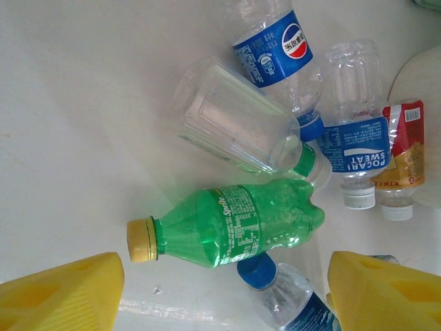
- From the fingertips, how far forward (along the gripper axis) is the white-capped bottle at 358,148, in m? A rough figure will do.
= 0.16
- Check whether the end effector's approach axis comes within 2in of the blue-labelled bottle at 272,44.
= no
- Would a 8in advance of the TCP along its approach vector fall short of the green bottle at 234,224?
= no
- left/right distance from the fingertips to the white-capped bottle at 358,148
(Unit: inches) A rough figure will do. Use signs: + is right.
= 5
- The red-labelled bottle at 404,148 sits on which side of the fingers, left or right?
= right
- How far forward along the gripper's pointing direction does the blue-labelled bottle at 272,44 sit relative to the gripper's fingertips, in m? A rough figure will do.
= 0.16
